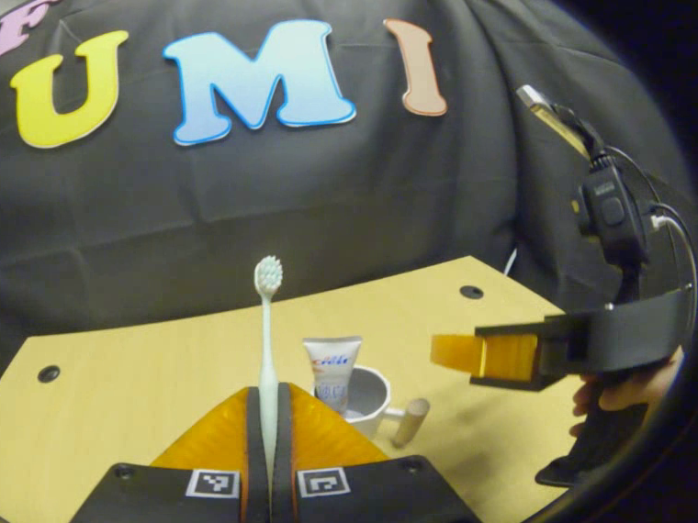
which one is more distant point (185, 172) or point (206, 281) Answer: point (206, 281)
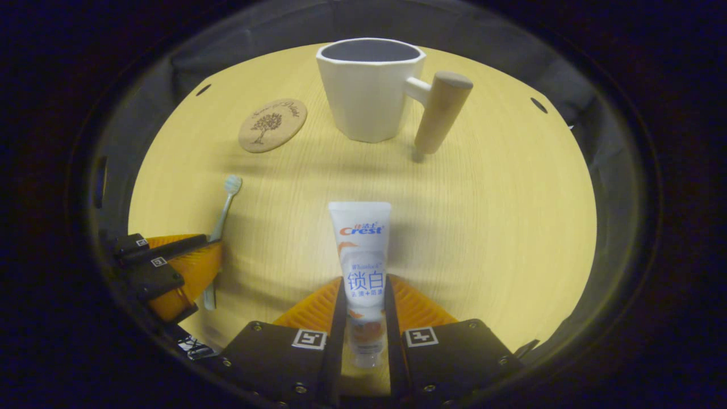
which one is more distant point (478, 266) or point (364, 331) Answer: point (478, 266)
